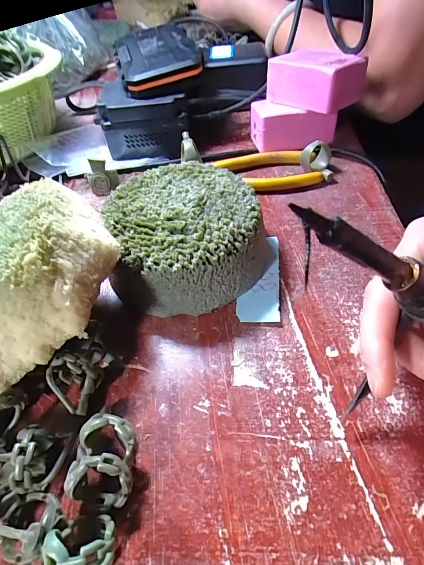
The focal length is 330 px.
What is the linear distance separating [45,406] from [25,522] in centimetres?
5.1

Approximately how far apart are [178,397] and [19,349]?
0.08m

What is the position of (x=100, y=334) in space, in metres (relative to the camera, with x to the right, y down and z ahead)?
(-0.063, 0.029, 0.189)

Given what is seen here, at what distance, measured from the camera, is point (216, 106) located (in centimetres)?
31.0

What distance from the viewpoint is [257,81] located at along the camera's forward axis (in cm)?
34.8

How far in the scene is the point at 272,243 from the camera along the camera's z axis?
24.2 cm

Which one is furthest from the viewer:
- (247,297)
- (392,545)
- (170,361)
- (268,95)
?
(268,95)

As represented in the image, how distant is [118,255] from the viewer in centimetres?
17.5

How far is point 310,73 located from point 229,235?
16.7 cm

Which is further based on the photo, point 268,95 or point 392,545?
point 268,95

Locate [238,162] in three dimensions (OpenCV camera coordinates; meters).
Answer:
(0.024, -0.108, 0.299)

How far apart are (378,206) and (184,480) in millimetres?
229

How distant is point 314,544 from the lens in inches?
5.21

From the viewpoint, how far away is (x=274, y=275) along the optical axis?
222mm

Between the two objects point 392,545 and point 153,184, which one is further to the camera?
point 153,184

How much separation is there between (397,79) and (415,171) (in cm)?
26.3

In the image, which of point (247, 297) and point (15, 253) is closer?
point (15, 253)

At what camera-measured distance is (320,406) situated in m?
0.17

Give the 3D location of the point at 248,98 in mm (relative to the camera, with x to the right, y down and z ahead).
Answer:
(34, -172, 312)

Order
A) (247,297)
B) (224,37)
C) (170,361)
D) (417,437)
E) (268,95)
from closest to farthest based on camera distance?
(417,437) → (170,361) → (247,297) → (268,95) → (224,37)

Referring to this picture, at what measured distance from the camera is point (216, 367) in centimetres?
18.5

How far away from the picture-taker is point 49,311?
15.2 cm

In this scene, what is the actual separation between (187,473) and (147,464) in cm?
1.9
